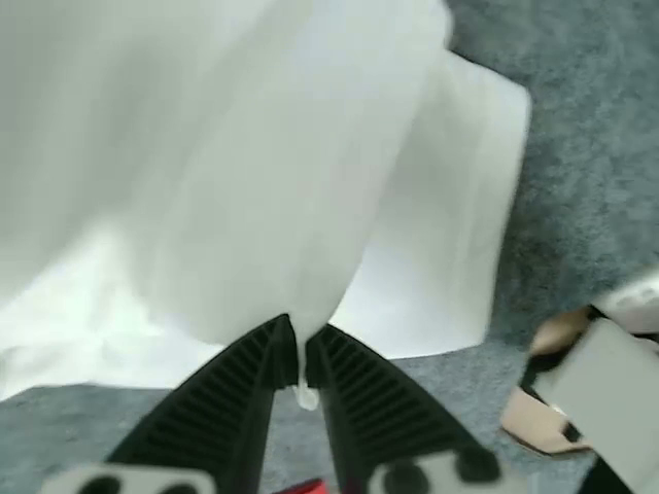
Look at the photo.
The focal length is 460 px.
Give me the depth of the white shirt located at column 257, row 175. Measure in cm. Round it.

14

Can you tell how far the spot at pixel column 410, row 427 is from the camera (cm)? Round it.

9

Is the camera more than 6 centimeters away from the spot at pixel column 285, row 373? Answer yes or no.

Yes.

Hey, which is nearer the camera, the spot at pixel column 400, row 304 or the spot at pixel column 515, row 69?

spot at pixel column 515, row 69

Compute the depth of the spot at pixel column 411, row 440 in camera coordinates. Measure in cm. Round it.

8

